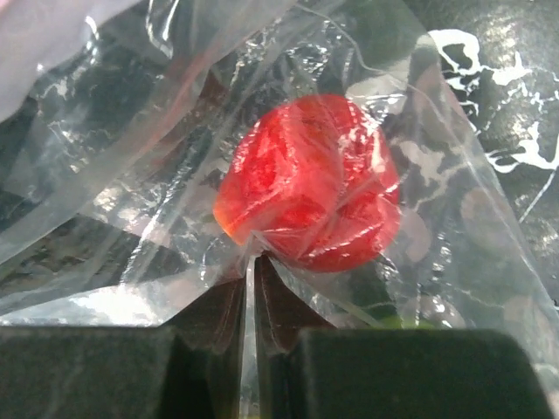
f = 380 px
Input: Range to pixel (403, 313) (millimeters)? Number only.
Output: 159
Input: Nearer to camera: pixel (341, 192), or pixel (461, 275)?
Output: pixel (341, 192)
Input: What distance separates pixel (354, 73) from the camera (millimeters)? Number only.
Output: 144
Input: From this vantage point, how far off is pixel (265, 223) (millimeters)? Number only.
Output: 130
Input: Tell me if pixel (463, 237) is beyond 200 mm from the camera.
Output: No.
Input: Work out how far pixel (388, 177) is from the camera's viewpoint. [millimeters] Number only.
Output: 132
